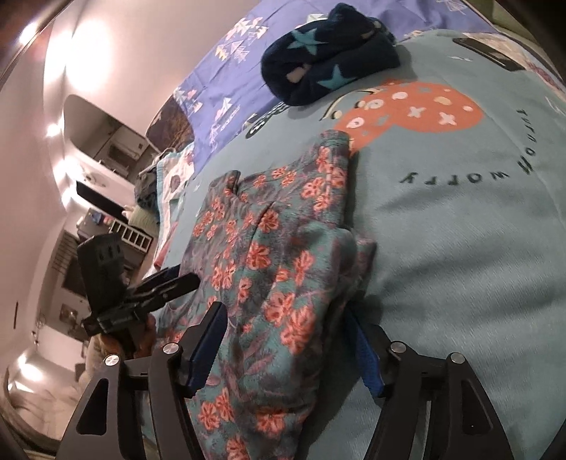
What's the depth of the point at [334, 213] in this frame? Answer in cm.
~12.1 centimeters
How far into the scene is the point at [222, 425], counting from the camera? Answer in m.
~0.095 meters
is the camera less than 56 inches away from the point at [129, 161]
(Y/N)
N
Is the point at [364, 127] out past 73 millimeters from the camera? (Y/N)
Y
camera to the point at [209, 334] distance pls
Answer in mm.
~88 millimeters
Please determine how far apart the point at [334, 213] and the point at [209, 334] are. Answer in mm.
~90 millimeters
